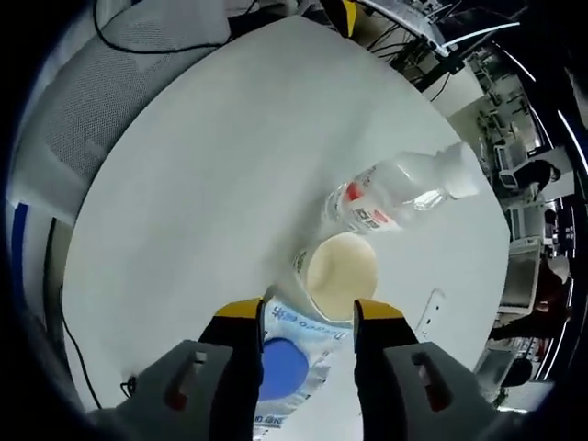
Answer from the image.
Q1. is the surface at [313, 210] further away than 10 cm from cam
Answer yes or no.
A1. yes

Q2. For this image, determine the depth of the surface at [431, 152].
A2. 33.2 cm

Q3. What's the camera's distance to the surface at [356, 133]?
A3. 27.2 cm

Q4. is the surface at [278, 90] behind the surface at [193, 134] depth-wise
Answer yes or no.
A4. yes

Q5. Can you tell how far the surface at [285, 91] is from the camera?
A5. 24.9 cm

Q6. Along the viewing direction, how far away is the surface at [157, 231]?
A6. 17.3 cm

Q7. what is distance between the surface at [157, 231] and the surface at [431, 152]
A7. 48.5 cm

